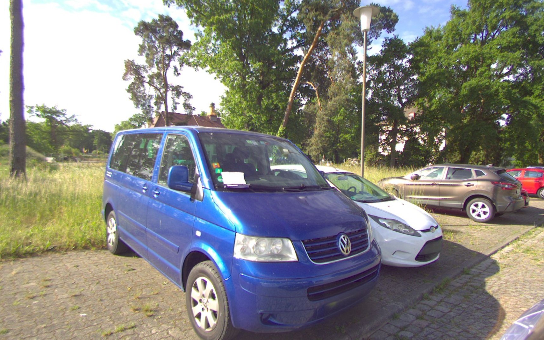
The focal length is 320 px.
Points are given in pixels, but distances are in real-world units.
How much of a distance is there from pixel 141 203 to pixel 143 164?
511mm

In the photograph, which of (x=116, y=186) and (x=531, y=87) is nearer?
(x=116, y=186)

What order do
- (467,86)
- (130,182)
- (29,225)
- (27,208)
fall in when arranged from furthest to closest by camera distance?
(467,86)
(27,208)
(29,225)
(130,182)

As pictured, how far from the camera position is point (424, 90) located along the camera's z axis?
38.5 m

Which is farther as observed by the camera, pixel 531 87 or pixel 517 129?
pixel 531 87

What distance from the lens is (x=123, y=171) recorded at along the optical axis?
4.73m

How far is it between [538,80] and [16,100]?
52.4 meters

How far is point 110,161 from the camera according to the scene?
5437mm

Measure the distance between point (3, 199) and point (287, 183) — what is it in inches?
234

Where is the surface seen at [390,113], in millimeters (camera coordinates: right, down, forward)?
(16163, -7467, 43330)

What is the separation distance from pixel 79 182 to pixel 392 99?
35.7 meters

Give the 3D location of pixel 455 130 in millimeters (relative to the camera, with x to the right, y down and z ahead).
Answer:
(21809, -4505, 37749)

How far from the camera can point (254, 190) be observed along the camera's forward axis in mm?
2846

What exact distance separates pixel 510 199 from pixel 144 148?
9.27 meters

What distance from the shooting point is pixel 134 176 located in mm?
4301

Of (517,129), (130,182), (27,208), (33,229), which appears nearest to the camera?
(130,182)

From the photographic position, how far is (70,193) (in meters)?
6.39

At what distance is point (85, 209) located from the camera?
5958mm

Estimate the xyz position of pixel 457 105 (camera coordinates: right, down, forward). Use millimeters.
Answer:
(26303, -8796, 45034)

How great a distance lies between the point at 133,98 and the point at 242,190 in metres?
46.6

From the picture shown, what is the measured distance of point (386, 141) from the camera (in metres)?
47.0

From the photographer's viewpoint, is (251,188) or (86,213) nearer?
(251,188)

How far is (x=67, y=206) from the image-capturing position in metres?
6.35
